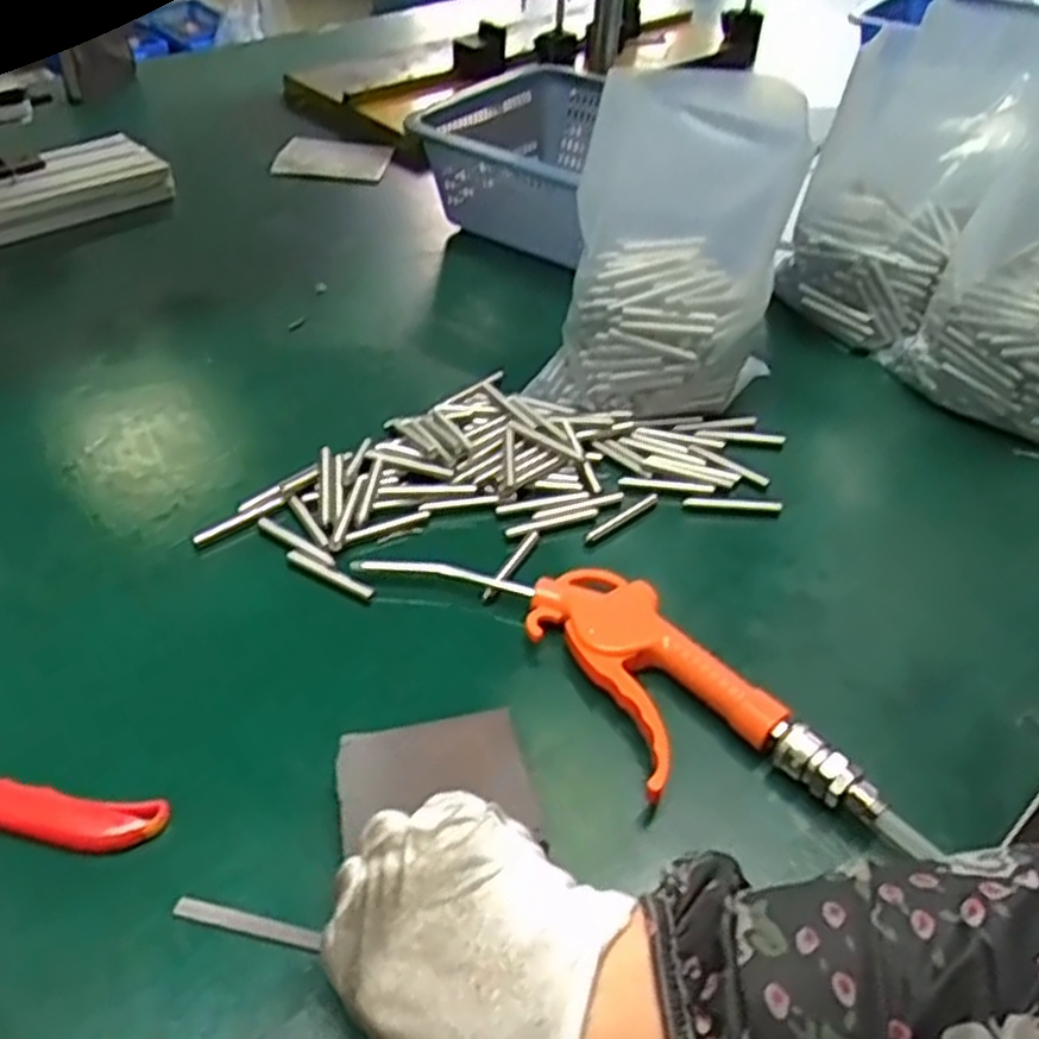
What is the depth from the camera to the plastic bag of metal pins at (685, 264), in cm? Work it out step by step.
Edge pixels: (710, 70), (638, 415)
True span across the line of sight ≈ 22.1 cm
Span in pixels = sqrt((710 - 638)^2 + (415 - 70)^2) = 352 px
Focal length ≈ 940 px
Depth = focal length * true span / span in pixels = 940 * 22.1 / 352 = 59.0 cm
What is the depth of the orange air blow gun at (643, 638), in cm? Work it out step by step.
Edge pixels: (353, 563), (941, 856)
True span across the line of sight ≈ 31.7 cm
Span in pixels = sqrt((941 - 353)^2 + (856 - 563)^2) = 657 px
Depth = focal length * true span / span in pixels = 940 * 31.7 / 657 = 45.4 cm
